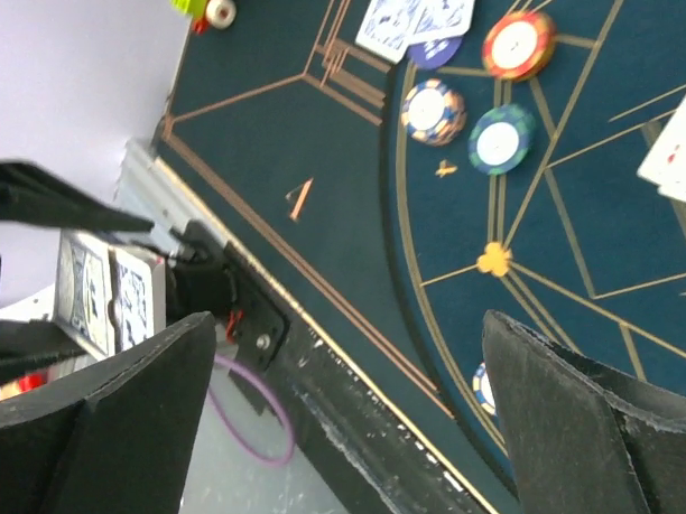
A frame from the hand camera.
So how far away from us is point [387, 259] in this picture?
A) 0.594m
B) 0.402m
B) 0.402m
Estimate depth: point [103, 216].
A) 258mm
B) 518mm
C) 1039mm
A) 258mm
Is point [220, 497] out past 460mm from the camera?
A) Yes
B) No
A) Yes
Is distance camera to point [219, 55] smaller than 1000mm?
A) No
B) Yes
B) Yes
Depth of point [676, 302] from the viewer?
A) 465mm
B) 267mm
B) 267mm
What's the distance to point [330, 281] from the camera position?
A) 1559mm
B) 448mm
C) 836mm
B) 448mm
